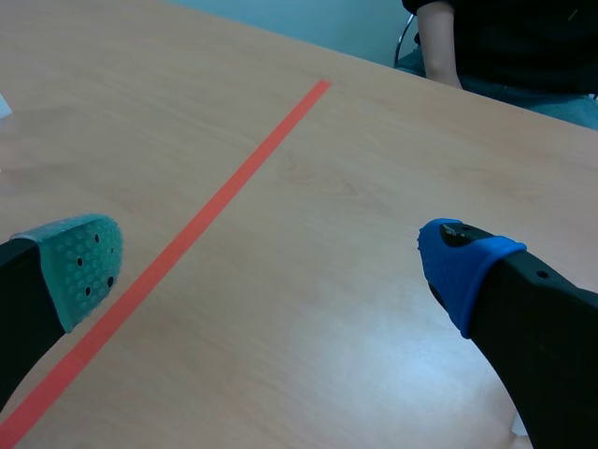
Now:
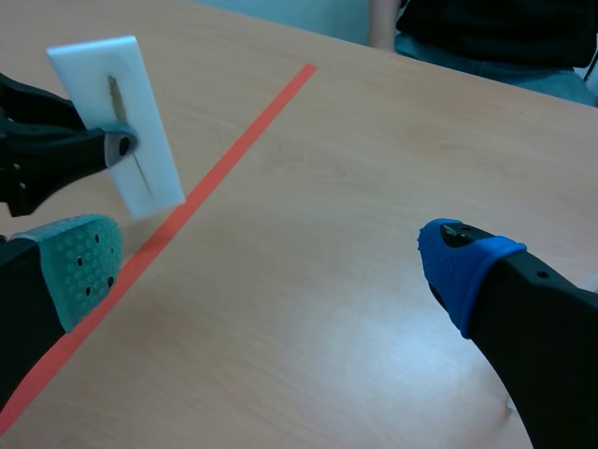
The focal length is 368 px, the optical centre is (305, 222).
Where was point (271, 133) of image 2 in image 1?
[285, 148]
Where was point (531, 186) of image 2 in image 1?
[541, 209]
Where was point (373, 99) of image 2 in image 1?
[386, 118]
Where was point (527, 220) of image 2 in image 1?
[536, 243]
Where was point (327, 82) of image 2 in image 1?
[341, 100]
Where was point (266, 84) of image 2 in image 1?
[282, 100]
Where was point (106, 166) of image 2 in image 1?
moved
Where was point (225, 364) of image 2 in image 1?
[233, 376]
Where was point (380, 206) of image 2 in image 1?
[390, 224]
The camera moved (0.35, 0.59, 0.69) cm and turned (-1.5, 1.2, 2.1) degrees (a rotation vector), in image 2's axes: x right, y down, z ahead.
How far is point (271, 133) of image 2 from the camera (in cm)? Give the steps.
Same point in image 1: (285, 148)
Lens distortion: small
Corrected for the turn = (285, 148) rotated by (1.5, -1.2, -2.1) degrees = (274, 139)
Parallax in y = 139 - 133 = 6 px, too small to triangulate
Depth ≈ 45.4 cm
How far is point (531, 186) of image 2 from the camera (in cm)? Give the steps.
Same point in image 1: (541, 209)
Lens distortion: small
Corrected for the turn = (541, 209) rotated by (1.5, -1.2, -2.1) degrees = (530, 191)
Parallax in y = 191 - 186 = 5 px, too small to triangulate
Depth ≈ 41.8 cm
